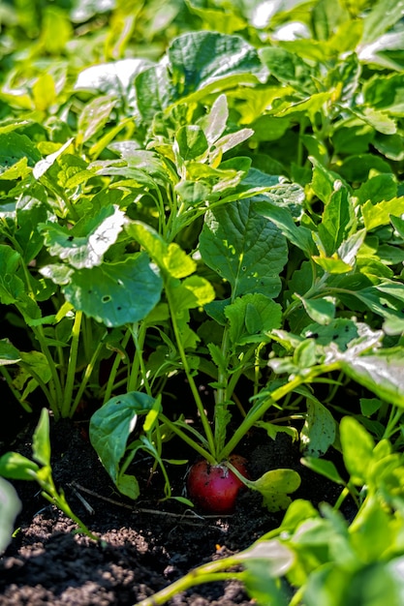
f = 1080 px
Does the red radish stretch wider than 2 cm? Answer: yes
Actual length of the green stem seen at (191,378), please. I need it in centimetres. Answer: 8.6
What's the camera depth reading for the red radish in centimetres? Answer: 51.2
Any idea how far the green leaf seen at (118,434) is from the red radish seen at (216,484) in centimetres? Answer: 6.8
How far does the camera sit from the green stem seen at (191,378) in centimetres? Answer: 48.9
